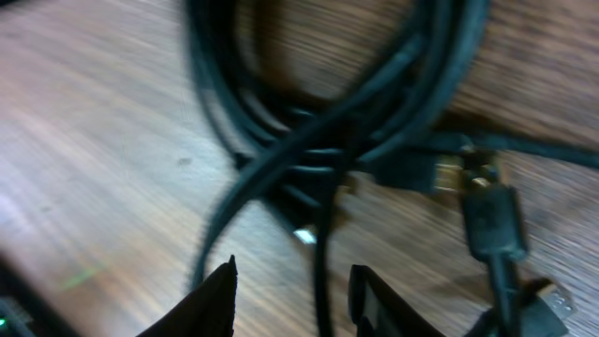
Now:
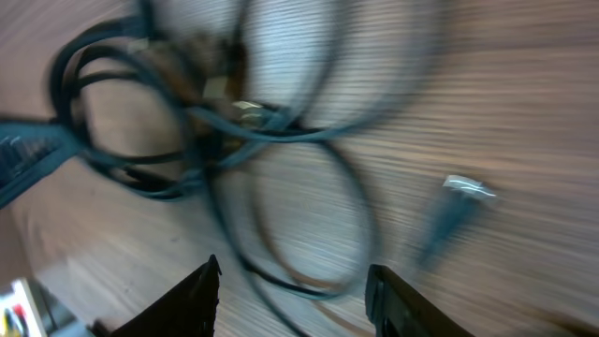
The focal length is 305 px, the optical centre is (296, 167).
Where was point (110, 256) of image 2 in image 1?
[30, 152]
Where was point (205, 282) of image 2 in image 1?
on the gripper
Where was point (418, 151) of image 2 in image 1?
out of view
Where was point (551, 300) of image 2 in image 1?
out of view
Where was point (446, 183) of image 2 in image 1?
out of view
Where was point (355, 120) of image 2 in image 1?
out of view
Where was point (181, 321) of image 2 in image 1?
on the gripper
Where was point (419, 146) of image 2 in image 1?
out of view
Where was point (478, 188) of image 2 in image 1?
out of view
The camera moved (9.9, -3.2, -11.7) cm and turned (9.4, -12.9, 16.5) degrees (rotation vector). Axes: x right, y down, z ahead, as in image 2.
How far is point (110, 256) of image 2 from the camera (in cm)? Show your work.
Same point in image 1: (30, 152)
Lens distortion: small
With the camera's turn undone = (30, 152) rotated by (-9.4, 12.9, -16.5) degrees = (140, 258)
Disparity in x = 140 - 110 = 30 px
Pixels from centre = 140 - 296 = -156 px
Depth = (focal length * move right - pixels from centre * move ahead) / disparity = (305 * 9.9 - (-156) * (-11.7)) / 30 = (3019.5 - 1825.2) / 30 = 1194.3 / 30 = 39.8 cm
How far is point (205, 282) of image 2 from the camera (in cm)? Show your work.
Same point in image 1: it moves with the camera, so can't triangulate
Estimated depth ≈ 8.1 cm
